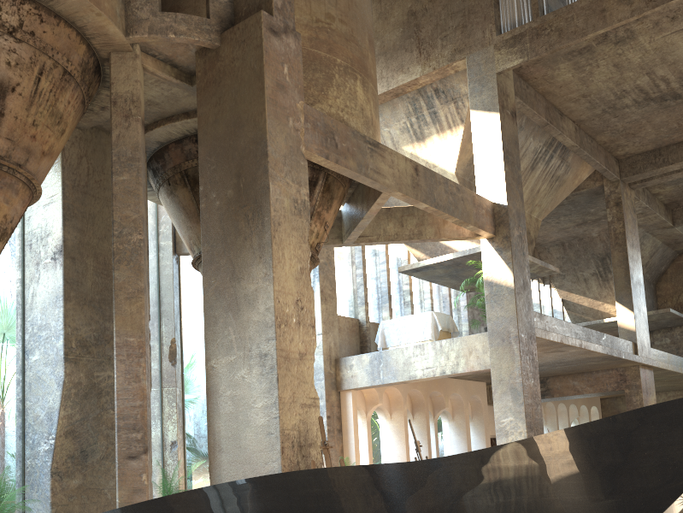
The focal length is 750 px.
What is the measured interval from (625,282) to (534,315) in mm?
6203

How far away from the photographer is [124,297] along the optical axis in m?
8.15

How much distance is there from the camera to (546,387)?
20359 mm

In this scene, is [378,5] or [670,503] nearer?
[670,503]

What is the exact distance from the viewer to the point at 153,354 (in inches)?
1543

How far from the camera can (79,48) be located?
8633 millimetres

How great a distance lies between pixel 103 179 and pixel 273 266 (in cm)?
410

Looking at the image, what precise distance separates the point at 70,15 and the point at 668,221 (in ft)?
67.4

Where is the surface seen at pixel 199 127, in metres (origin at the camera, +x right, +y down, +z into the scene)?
(-1.61, -1.43, 8.92)

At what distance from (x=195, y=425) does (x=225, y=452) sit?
46950 mm

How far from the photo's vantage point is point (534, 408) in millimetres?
13251

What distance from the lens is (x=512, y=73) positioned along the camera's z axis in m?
15.3

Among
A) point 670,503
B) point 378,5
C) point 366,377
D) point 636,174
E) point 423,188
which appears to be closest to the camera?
point 670,503

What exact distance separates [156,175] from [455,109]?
7.03 metres

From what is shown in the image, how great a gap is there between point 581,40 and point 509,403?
6487mm

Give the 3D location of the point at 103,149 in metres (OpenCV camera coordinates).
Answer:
(-3.29, -1.45, 10.88)

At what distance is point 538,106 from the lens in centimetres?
1659

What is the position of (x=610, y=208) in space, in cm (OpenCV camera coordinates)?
(717, -126, 2033)

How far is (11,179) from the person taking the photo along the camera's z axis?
8216mm

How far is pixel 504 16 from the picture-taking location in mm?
15270

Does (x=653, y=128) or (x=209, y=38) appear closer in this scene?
(x=209, y=38)

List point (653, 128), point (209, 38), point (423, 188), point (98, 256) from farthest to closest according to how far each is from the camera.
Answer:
point (653, 128), point (423, 188), point (98, 256), point (209, 38)

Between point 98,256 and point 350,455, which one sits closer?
point 98,256
